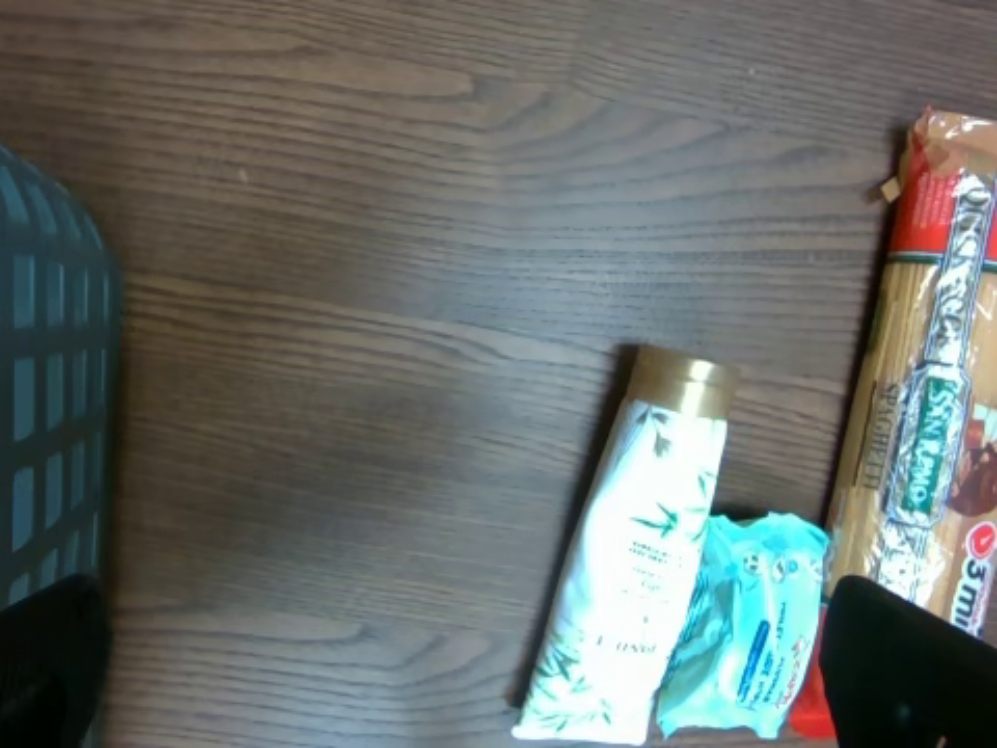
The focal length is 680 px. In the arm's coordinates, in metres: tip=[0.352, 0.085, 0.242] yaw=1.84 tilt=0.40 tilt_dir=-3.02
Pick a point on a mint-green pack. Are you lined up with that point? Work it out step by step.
Mint-green pack: at (736, 672)
Spot straight below the gripper: (422, 414)
Offset right in the image ≈ 0.157 m
Offset up in the image ≈ -0.124 m
Image right, in the arm's axes = (cos(yaw), sin(yaw)) = (cos(1.84), sin(1.84)) = (-0.266, 0.964)
Image up, in the arm's axes = (-sin(yaw), cos(yaw)) = (-0.964, -0.266)
Move = offset right × image right + offset up × image up = 0.157 × (-0.266, 0.964) + (-0.124) × (-0.964, -0.266) = (0.078, 0.184) m
New position = tip + move = (0.352, 0.085) + (0.078, 0.184) = (0.430, 0.269) m
Distance to move = √(0.078² + 0.184²) = 0.200 m
Lined up (within 0.02 m)? 0.200 ≥ 0.02, so no
